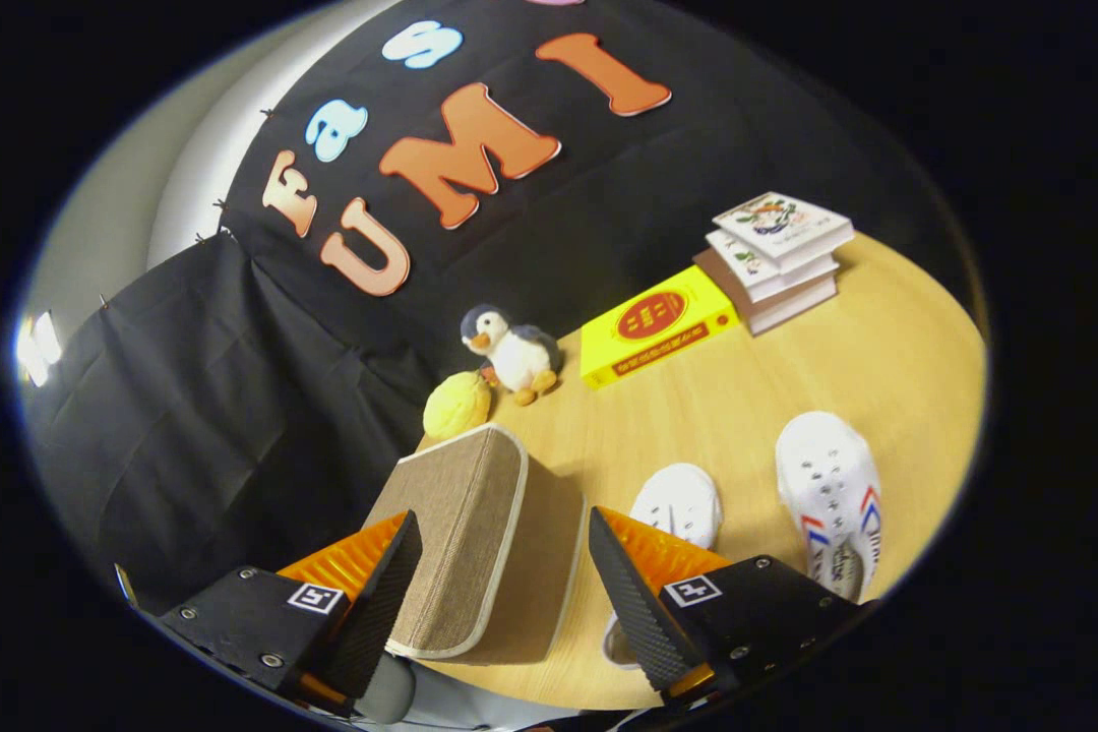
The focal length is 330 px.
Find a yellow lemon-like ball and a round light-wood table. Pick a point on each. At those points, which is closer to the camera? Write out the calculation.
Yellow lemon-like ball: at (456, 405), depth ~ 67.6 cm
Round light-wood table: at (754, 407), depth ~ 30.4 cm
Depths: 30.4 < 67.6
Closer: round light-wood table
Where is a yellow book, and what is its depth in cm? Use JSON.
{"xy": [653, 325], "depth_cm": 50.1}
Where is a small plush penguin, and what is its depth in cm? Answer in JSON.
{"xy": [510, 351], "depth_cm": 63.2}
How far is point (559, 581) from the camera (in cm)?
27.6
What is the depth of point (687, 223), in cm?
55.9
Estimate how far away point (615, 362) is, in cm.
50.9
